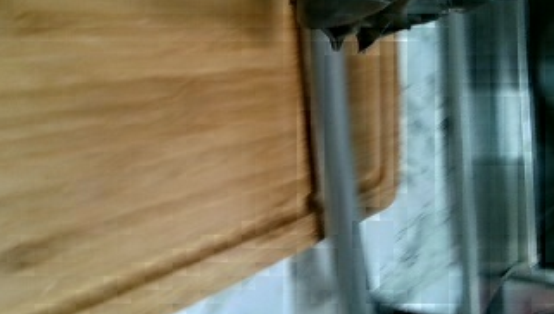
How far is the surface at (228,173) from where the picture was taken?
Approx. 206 millimeters
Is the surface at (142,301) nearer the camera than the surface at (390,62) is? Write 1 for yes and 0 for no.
1
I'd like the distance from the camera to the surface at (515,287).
Approx. 373 millimeters
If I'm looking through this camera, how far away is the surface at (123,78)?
Approx. 170 millimeters
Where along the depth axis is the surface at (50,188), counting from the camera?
Approx. 155 millimeters
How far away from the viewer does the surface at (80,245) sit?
Approx. 162 millimeters
